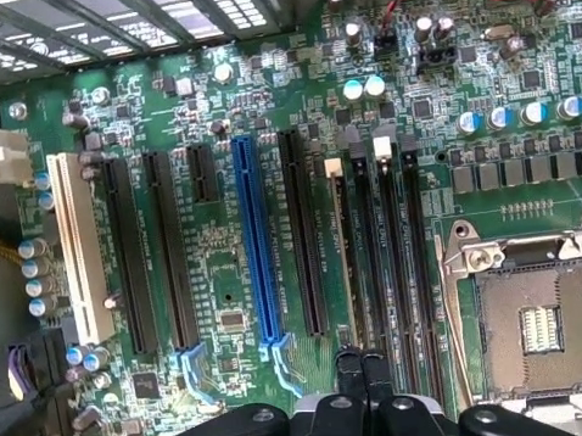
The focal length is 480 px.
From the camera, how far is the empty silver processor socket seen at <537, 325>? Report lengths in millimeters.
I'd say 198 millimeters.
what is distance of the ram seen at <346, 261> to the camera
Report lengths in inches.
Maybe 8.2 inches.
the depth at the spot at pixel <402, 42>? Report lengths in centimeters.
20.2 centimeters or so.
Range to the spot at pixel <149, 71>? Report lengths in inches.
The spot at pixel <149, 71> sits about 8.7 inches away.
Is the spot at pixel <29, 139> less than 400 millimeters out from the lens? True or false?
true
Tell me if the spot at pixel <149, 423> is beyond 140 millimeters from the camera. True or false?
true
